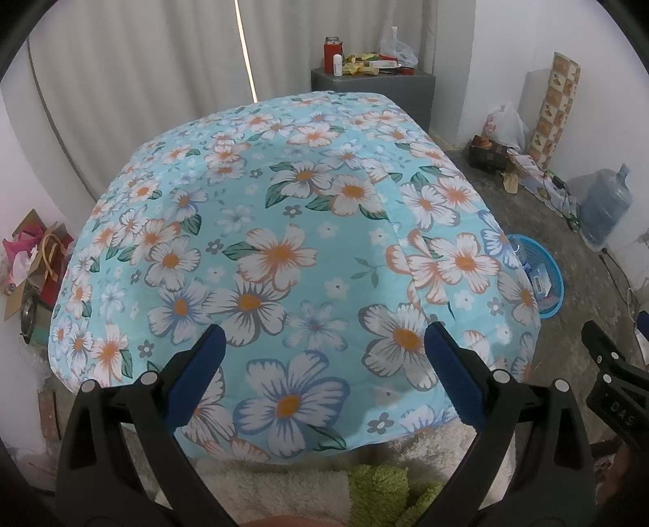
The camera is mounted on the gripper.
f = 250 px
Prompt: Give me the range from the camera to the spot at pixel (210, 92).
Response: Looks like 86.8 centimetres.

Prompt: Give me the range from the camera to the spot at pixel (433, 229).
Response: Looks like 23.0 centimetres.

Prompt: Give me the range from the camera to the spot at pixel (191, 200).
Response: Looks like 27.1 centimetres.

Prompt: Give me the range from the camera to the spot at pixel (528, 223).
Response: Looks like 84.5 centimetres.

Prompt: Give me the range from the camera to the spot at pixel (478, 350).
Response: Looks like 15.8 centimetres.

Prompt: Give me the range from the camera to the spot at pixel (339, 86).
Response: Looks like 83.5 centimetres.

